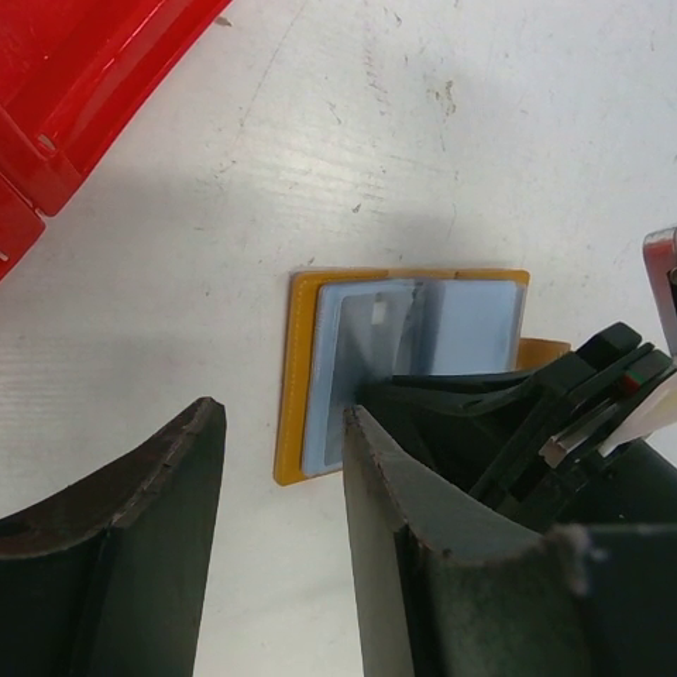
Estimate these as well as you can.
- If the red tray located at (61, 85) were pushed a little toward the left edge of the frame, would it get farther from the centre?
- Yes
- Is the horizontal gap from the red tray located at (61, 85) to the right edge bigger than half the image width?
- Yes
